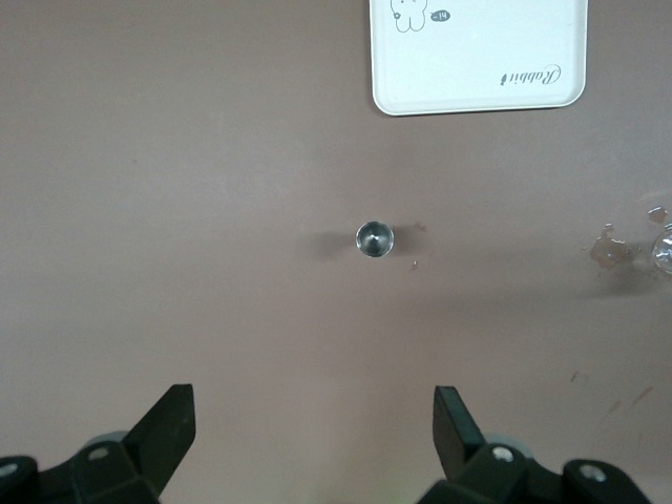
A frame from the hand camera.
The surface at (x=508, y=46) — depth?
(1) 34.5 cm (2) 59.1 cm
(2)
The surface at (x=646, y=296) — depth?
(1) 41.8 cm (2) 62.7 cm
(2)
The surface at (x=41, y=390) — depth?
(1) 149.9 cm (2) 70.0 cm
(2)
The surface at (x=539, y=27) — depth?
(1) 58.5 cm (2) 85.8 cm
(1)
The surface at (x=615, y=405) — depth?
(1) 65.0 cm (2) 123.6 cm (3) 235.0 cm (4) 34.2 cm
(1)
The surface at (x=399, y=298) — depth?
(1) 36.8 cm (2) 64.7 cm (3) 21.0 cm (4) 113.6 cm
(2)
